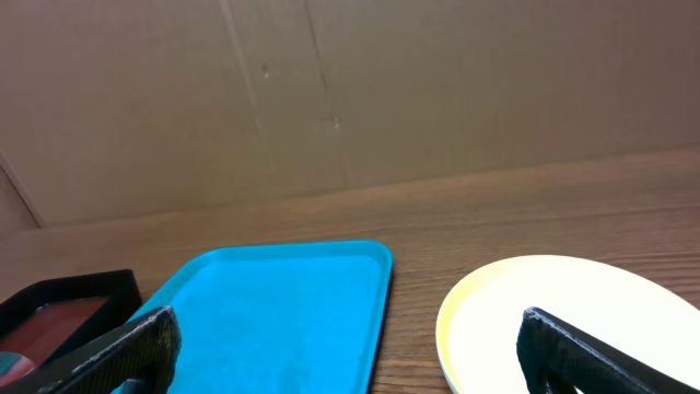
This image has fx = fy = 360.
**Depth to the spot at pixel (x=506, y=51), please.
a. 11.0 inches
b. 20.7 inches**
b.

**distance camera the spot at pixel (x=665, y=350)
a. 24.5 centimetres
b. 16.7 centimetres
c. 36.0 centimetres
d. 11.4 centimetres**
a.

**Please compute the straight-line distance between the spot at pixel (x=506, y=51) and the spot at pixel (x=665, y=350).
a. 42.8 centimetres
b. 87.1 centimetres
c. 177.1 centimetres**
a.

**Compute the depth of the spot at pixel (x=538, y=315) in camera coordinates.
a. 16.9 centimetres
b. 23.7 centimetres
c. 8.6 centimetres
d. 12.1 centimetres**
c.

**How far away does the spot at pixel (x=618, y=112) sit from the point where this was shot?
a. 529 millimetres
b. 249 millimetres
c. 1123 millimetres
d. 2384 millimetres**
a.

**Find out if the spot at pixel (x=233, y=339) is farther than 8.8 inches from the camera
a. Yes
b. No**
a.

